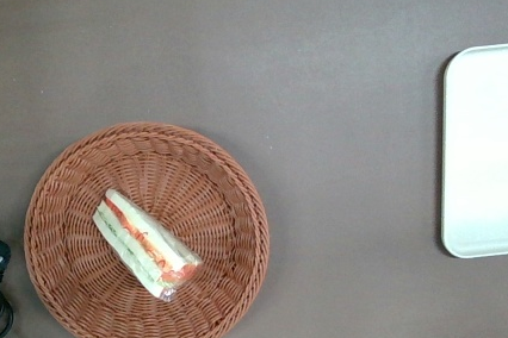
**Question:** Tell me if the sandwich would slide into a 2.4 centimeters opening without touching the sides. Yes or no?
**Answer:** No.

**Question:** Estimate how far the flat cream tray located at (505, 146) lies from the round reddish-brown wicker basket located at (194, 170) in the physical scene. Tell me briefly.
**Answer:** It's about 39.3 centimeters.

